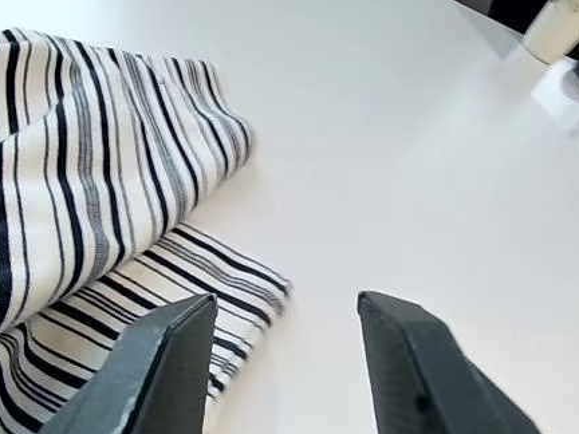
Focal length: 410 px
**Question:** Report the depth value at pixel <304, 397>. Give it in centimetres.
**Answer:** ~14.7 centimetres

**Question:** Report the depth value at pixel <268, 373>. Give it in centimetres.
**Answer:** ~14.8 centimetres

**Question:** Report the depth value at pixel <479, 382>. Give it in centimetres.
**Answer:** ~6.1 centimetres

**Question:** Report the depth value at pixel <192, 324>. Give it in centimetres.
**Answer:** ~8.0 centimetres

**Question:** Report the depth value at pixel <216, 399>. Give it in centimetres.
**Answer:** ~13.3 centimetres

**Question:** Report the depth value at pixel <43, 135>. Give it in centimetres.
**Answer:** ~16.2 centimetres

